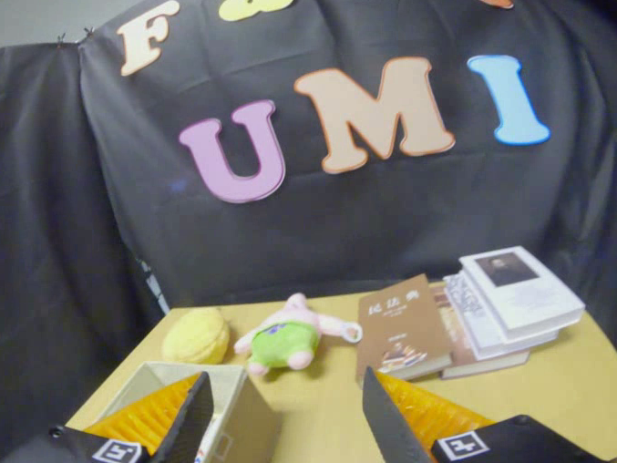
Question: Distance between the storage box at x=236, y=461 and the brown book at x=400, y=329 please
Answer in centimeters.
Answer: ~39.6 centimeters

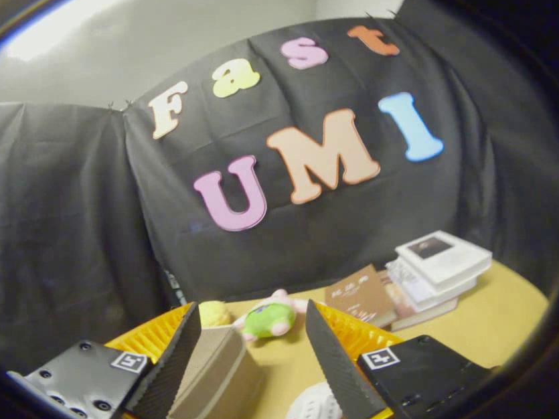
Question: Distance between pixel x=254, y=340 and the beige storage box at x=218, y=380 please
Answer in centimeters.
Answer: ~27.1 centimeters

